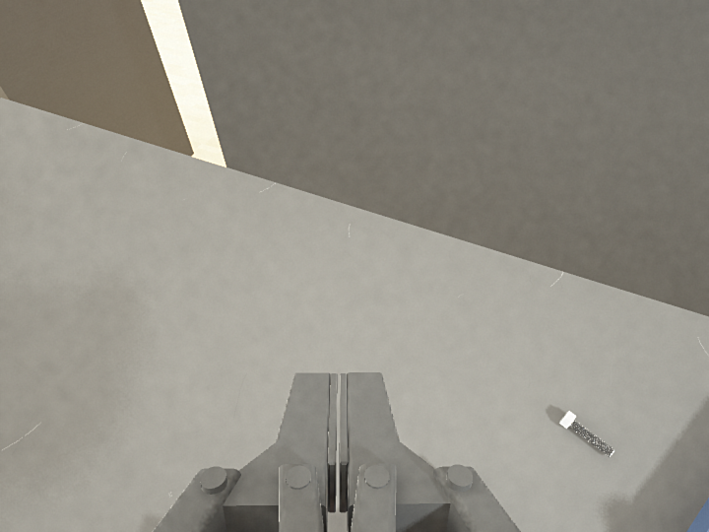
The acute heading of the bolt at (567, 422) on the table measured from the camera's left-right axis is 47 deg.
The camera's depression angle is 48 deg.
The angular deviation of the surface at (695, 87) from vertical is 0 deg.
